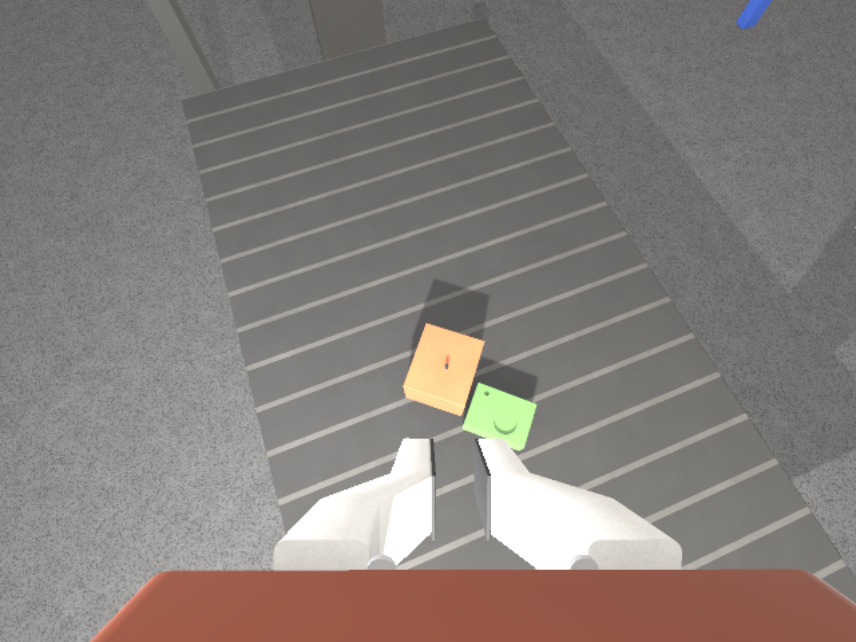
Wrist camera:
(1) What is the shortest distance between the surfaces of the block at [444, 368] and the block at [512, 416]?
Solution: 0.5 centimetres
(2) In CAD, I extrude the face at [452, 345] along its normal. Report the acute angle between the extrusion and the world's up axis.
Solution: 0 deg
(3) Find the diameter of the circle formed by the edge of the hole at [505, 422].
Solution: 2.6 centimetres
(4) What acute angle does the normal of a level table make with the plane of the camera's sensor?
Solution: 68 deg
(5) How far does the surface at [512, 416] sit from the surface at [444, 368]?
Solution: 9.5 centimetres
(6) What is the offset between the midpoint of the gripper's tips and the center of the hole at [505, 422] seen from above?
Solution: 10.0 centimetres
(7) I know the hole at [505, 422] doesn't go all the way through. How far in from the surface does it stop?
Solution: 0.4 centimetres
